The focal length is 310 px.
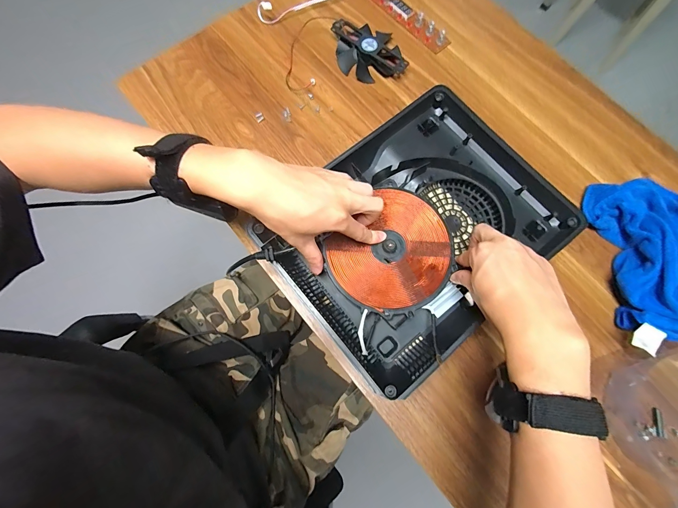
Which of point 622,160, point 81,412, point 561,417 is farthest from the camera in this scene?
point 622,160

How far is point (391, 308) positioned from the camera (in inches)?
14.30

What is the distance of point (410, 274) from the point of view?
0.372m

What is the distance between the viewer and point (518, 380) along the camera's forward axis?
235mm

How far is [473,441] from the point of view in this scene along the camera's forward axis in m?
0.363

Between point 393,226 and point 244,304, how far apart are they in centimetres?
32.1

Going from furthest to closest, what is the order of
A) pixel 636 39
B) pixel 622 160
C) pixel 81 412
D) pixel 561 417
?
pixel 636 39 > pixel 622 160 > pixel 81 412 > pixel 561 417

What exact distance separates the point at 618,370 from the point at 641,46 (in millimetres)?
1836

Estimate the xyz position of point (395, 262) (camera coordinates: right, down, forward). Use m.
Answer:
(0.069, 0.011, 0.378)

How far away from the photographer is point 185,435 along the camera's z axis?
0.339m

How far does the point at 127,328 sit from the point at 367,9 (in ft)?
2.302

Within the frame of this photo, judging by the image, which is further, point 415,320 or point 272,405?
point 272,405

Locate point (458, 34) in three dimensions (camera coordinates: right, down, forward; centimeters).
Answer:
(20.3, -37.4, 52.6)

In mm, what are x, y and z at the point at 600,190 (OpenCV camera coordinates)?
(379, -92, 448)

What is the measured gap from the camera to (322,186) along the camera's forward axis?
0.306m

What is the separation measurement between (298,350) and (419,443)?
27.5 centimetres

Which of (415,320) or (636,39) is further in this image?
(636,39)

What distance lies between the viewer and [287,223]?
0.989 ft

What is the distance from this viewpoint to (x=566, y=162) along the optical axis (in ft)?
1.578

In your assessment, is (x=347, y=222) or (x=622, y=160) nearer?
(x=347, y=222)

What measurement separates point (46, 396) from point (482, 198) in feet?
1.663

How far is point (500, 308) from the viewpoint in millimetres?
269

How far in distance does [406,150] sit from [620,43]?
72.83 inches
